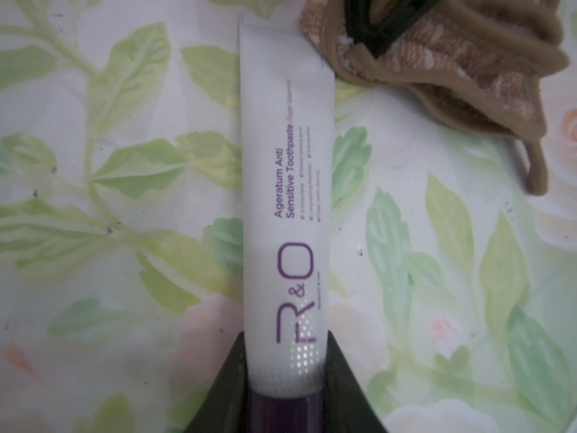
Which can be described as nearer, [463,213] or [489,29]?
[489,29]

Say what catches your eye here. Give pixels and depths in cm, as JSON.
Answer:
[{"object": "toothpaste tube", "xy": [285, 168], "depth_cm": 9.5}]

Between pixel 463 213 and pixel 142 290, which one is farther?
pixel 463 213

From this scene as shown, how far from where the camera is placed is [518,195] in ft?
0.396

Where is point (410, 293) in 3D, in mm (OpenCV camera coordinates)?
(53, 31, 106)

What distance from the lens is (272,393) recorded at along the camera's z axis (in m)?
0.076

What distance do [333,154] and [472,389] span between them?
0.112 meters

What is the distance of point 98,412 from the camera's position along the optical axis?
88 mm

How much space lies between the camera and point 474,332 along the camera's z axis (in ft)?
0.353

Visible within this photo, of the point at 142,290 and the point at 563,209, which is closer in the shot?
the point at 142,290

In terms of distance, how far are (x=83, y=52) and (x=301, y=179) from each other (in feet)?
0.361

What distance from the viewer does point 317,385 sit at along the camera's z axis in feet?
0.255

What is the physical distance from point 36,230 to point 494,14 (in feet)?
0.650

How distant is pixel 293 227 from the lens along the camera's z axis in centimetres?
8.8

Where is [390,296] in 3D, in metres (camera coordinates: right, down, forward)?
(0.044, 0.032, 0.105)

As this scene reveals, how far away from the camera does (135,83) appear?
0.106 meters

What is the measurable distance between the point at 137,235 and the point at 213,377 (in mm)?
59

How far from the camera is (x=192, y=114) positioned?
0.106 metres
